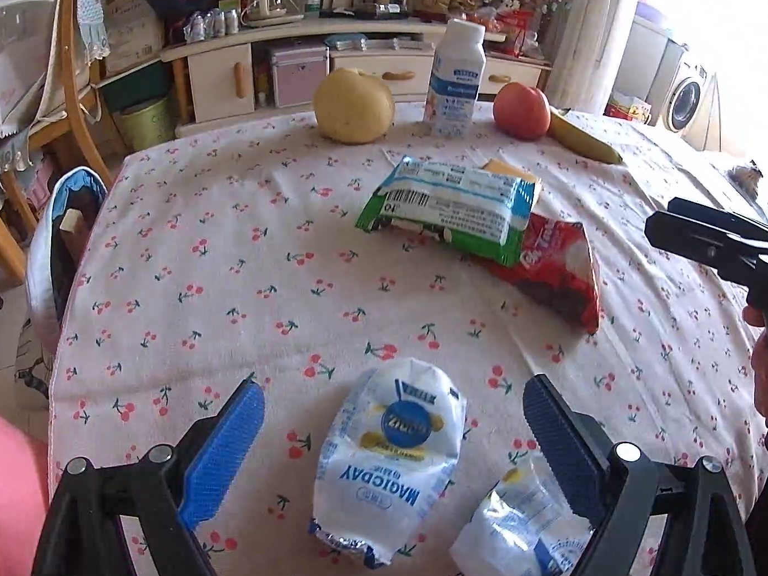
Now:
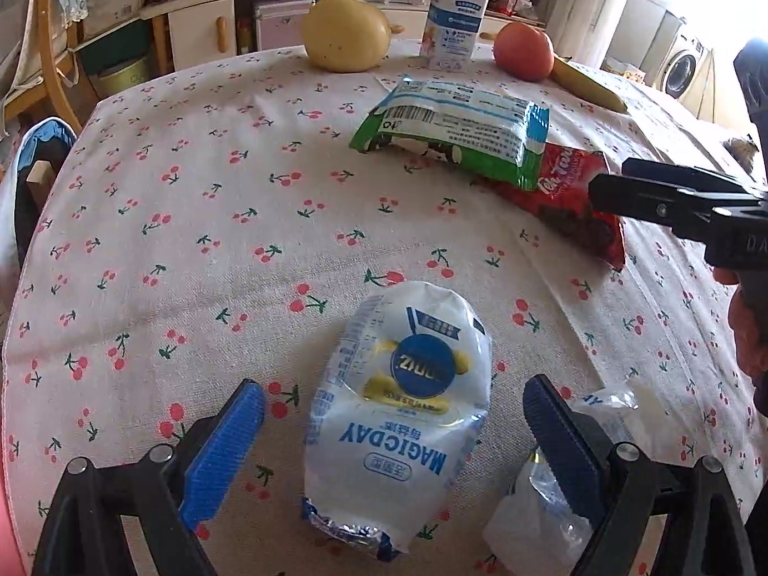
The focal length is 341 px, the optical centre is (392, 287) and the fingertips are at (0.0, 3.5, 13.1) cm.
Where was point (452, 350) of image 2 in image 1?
[428, 413]
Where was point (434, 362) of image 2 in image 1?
[414, 422]
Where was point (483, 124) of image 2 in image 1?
[472, 206]
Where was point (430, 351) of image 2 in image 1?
[411, 413]
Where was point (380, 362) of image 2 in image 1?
[373, 420]
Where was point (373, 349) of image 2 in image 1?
[368, 411]
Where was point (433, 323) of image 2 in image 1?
[415, 392]
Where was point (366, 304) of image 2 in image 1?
[364, 375]
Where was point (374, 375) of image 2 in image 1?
[368, 430]
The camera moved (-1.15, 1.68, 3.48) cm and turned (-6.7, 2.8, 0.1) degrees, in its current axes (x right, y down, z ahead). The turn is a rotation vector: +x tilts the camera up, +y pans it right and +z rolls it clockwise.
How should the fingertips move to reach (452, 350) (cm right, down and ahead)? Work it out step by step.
Same point in image 1: (428, 413)
Lens distortion: small
Corrected for the turn = (428, 413) rotated by (6.7, -2.8, -0.1) degrees = (410, 369)
Disparity in x = 410 - 452 = -42 px
Pixels from centre = 410 - 392 = 18 px
Depth = (focal length * move right - pixels from centre * move ahead) / disparity = (341 * (-1.15) - 18 * 3.48) / (-42) = (-392.15 - 62.64) / (-42) = -454.79 / (-42) = 10.8 cm
Right of the camera = (x - centre x) * depth / focal length = (452 - 392) * 10.8 / 341 = 1.9 cm
Down from the camera = (y - centre y) * depth / focal length = (350 - 287) * 10.8 / 341 = 2.0 cm
From the fingertips = (right, down, depth) - fingertips = (1.9, 2.0, 10.8) - (0.0, 3.5, 13.1) = (1.9, -1.5, -2.3) cm
Between the fingers? no
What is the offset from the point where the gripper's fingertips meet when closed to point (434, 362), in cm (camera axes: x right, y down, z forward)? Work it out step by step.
Same point in image 1: (414, 422)
Lens distortion: small
Corrected for the turn = (414, 422) rotated by (6.7, -2.8, -0.1) degrees = (397, 377)
Disparity in x = 397 - 434 = -37 px
Pixels from centre = 397 - 392 = 5 px
Depth = (focal length * move right - pixels from centre * move ahead) / disparity = (341 * (-1.15) - 5 * 3.48) / (-37) = (-392.15 - 17.4) / (-37) = -409.55 / (-37) = 11.1 cm
Right of the camera = (x - centre x) * depth / focal length = (434 - 392) * 11.1 / 341 = 1.4 cm
Down from the camera = (y - centre y) * depth / focal length = (362 - 287) * 11.1 / 341 = 2.4 cm
From the fingertips = (right, down, depth) - fingertips = (1.4, 2.4, 11.1) - (0.0, 3.5, 13.1) = (1.4, -1.1, -2.0) cm
Between the fingers? maybe
